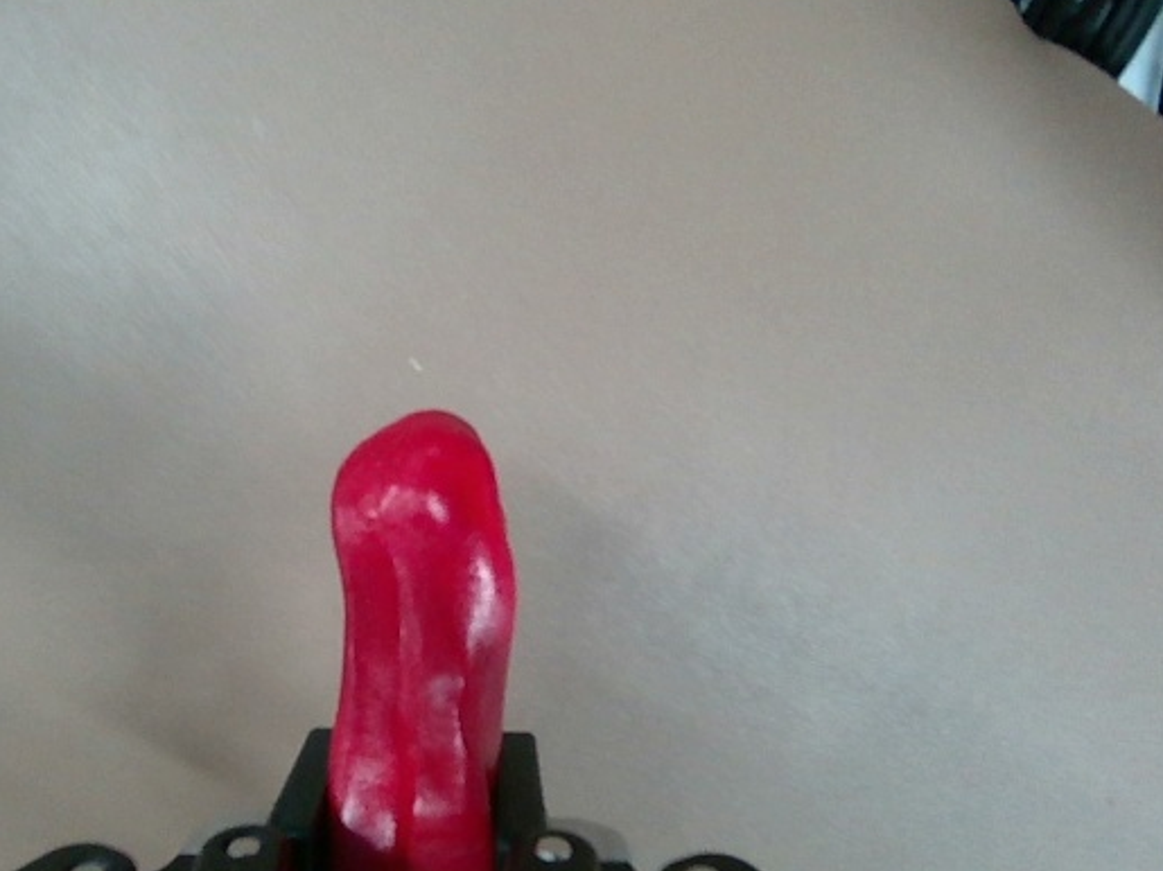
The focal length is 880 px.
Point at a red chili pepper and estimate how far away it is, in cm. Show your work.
Pixel: (418, 531)
Endpoints: (338, 714), (500, 718)
Apparent span = sqrt((500 - 338)**2 + (718 - 714)**2) = 162 px
Physical span ~ 2.4 cm
Depth = focal length * physical span / apparent span = 880 * 2.4 / 162 = 13.0 cm
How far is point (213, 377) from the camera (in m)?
0.245
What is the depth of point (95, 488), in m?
0.245
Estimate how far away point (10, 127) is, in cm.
23.1
